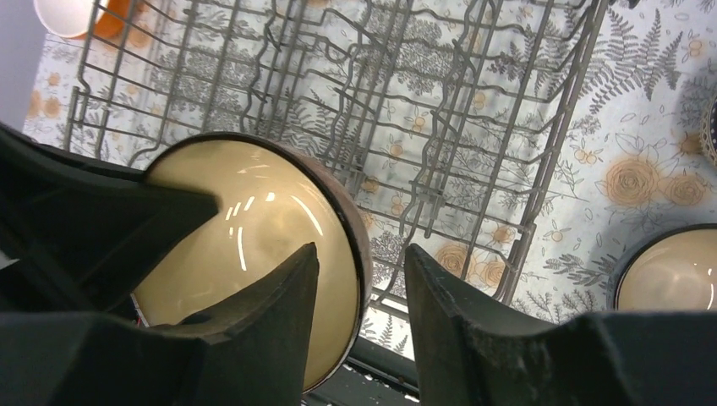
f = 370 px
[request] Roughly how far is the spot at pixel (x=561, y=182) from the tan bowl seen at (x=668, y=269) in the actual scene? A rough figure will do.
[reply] 11 centimeters
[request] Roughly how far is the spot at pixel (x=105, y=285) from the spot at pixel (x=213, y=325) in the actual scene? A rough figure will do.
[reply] 14 centimeters
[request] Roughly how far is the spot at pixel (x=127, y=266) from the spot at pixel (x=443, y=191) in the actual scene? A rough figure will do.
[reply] 27 centimeters
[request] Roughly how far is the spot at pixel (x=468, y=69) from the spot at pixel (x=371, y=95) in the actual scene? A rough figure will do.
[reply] 10 centimeters
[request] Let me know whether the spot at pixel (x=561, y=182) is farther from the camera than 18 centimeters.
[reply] yes
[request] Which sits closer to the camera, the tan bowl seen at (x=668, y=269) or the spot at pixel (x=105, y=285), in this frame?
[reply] the spot at pixel (x=105, y=285)
